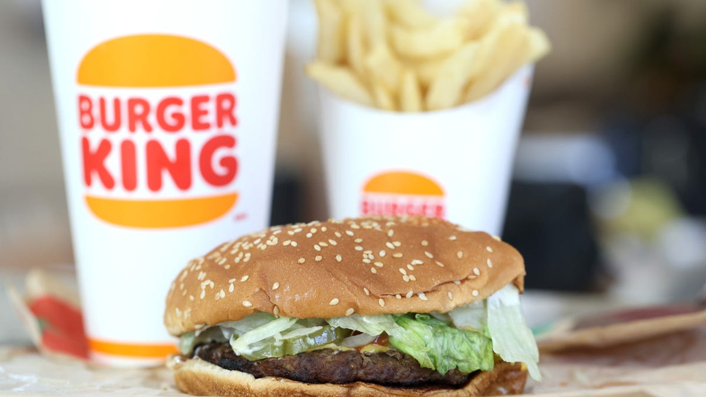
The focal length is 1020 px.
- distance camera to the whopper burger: 12 inches
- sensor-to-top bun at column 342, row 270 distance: 12 inches
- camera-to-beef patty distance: 13 inches
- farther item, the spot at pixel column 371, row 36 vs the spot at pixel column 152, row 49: The spot at pixel column 371, row 36
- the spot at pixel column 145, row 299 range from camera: 15 inches
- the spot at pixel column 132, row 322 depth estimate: 15 inches
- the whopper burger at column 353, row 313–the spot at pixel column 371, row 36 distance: 6 inches
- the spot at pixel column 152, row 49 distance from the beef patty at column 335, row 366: 5 inches
